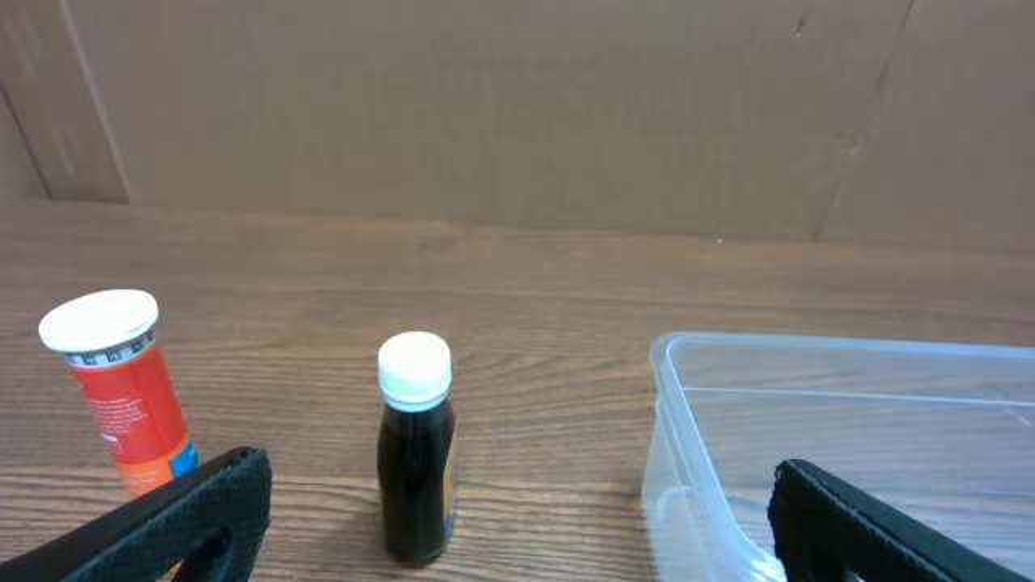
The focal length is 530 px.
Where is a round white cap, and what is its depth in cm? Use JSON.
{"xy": [414, 362], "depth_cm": 21.0}
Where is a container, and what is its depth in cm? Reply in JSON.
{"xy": [908, 413], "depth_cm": 28.0}
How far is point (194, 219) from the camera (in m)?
0.578
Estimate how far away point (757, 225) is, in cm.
61.9
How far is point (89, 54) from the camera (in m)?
0.523
